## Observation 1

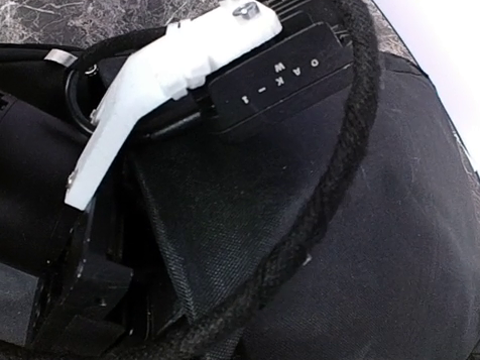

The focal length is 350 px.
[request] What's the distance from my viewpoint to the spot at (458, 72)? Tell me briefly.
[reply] Maybe 403 mm.
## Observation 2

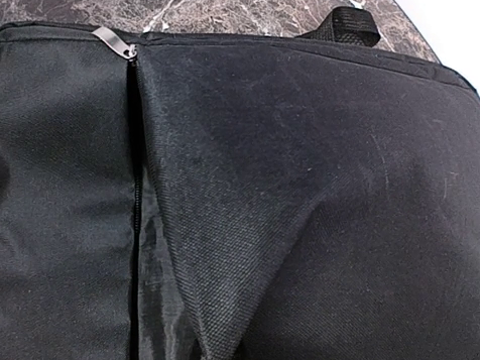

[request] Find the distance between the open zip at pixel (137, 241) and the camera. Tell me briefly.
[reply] 177 mm.
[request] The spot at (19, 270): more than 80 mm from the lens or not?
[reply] yes
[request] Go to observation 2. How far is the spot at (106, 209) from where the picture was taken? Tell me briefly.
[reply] It's about 180 mm away.
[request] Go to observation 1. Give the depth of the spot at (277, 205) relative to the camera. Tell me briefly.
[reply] I'd estimate 114 mm.
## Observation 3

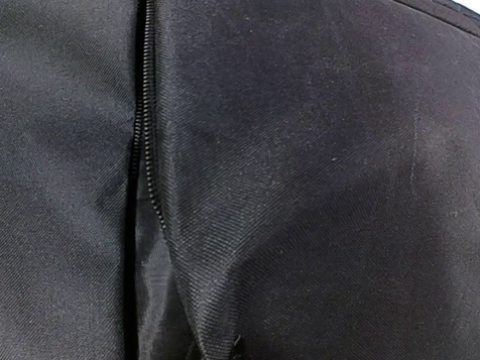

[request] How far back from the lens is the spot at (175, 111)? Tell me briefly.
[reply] Approximately 144 mm.
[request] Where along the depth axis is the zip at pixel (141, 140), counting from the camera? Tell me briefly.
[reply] Depth: 141 mm.
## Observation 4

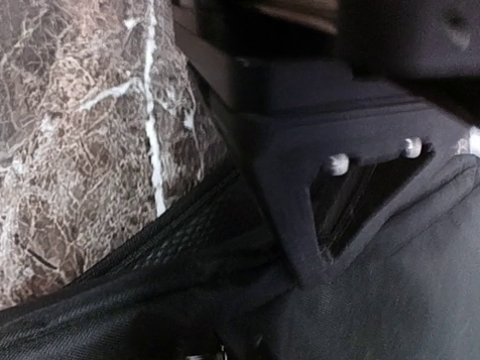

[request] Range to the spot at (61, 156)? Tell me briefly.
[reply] The depth is 157 mm.
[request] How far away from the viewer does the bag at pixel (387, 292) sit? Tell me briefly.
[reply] Roughly 137 mm from the viewpoint.
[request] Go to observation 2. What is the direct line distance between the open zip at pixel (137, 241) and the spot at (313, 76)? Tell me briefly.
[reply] Around 132 mm, point to point.
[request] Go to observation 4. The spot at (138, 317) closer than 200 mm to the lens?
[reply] yes
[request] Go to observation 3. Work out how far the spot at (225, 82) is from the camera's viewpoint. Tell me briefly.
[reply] It's roughly 157 mm from the lens.
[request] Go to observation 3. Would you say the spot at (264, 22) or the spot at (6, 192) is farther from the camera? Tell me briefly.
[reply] The spot at (264, 22) is deeper.
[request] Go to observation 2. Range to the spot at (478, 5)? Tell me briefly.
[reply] Depth: 338 mm.
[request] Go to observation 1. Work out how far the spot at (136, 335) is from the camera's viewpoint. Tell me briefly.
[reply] It's roughly 90 mm from the lens.
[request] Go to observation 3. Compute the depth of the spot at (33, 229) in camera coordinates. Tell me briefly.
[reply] It's 121 mm away.
